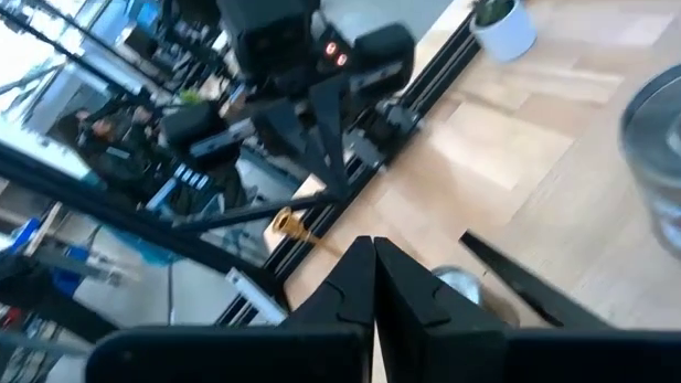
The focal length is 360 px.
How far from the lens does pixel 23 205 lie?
4.523 meters

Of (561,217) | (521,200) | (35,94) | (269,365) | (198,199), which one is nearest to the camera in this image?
(269,365)

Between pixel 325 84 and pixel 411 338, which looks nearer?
pixel 411 338

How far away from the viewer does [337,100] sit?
0.807ft

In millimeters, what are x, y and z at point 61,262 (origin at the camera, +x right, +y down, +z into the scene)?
(-3101, 784, 3945)

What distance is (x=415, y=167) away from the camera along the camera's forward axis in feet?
1.981

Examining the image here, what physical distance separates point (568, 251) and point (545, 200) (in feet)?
0.227

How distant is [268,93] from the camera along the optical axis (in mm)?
250

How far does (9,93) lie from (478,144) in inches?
186.34

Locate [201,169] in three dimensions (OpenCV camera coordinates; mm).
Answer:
(-110, -18, 282)

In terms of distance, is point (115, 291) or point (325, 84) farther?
point (115, 291)

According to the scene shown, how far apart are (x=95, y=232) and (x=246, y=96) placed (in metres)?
5.663

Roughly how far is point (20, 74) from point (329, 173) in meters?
4.700

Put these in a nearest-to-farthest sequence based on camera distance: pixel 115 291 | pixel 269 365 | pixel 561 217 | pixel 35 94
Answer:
1. pixel 269 365
2. pixel 561 217
3. pixel 35 94
4. pixel 115 291

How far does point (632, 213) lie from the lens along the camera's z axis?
0.352 m

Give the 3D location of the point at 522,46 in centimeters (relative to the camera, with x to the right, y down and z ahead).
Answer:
(28.5, -22.6, 55.5)

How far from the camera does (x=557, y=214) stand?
40.2 cm

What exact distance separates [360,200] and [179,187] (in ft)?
5.171

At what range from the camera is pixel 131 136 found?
6.079 ft

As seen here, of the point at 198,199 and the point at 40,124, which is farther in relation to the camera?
the point at 40,124

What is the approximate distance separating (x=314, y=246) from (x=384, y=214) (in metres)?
0.168

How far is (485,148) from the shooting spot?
1.711 ft

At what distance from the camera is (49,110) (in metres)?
3.616
